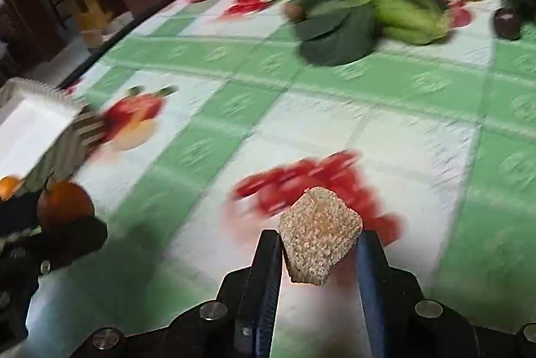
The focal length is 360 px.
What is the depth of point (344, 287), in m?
0.152
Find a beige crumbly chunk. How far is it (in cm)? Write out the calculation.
Location: (320, 227)
Edge pixels: (287, 268), (341, 200)
Apparent size = √((341 − 287)² + (268 − 200)²) = 87 px
Physical size ≈ 3.0 cm
Distance = focal length × physical size / apparent size = 360 × 3.0 / 87 = 12.4 cm
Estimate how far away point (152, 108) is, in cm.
28.5
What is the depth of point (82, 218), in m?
0.140
